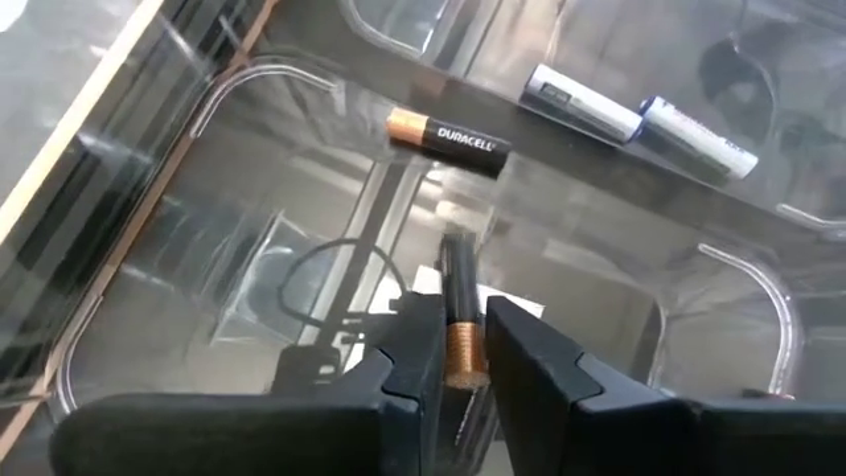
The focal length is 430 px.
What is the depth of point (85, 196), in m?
0.138
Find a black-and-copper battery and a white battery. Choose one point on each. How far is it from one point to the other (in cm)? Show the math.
Black-and-copper battery: at (465, 147), depth ≈ 14.9 cm
White battery: at (709, 146), depth ≈ 15.3 cm
Offset in the image plane ≈ 8.8 cm
Depth offset = 15.3 − 14.9 = 0.4 cm
Total distance = √(offset in the image plane² + depth offset²) = √(8.8² + 0.4²) = 8.8 cm
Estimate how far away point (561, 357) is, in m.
0.071
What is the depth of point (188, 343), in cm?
14.5
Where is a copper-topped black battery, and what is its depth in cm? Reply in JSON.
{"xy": [456, 257], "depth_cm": 14.7}
